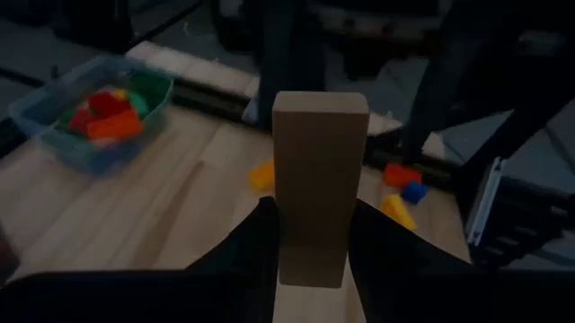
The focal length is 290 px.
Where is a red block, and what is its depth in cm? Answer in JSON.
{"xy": [400, 175], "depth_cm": 54.1}
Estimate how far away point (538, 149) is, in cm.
239.7
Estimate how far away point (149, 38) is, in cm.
236.2
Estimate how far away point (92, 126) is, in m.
0.40
